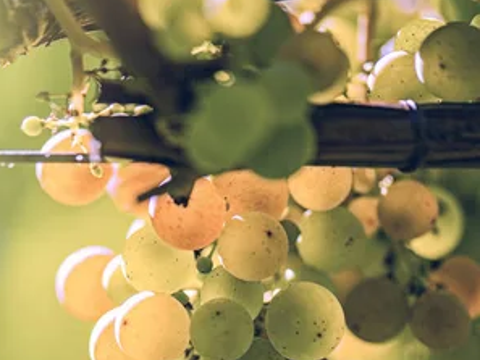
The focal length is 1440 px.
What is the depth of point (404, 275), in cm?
32.7
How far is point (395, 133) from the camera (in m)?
0.239
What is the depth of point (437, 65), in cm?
26.9
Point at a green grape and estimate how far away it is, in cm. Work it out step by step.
Location: (227, 125)
Opposite edges: (193, 165), (261, 84)
Apparent size = √((261 - 193)² + (165 - 84)²) = 106 px
True size ≈ 1.6 cm
Distance from the camera = focal length × true size / apparent size = 1440 × 1.6 / 106 = 21.7 cm
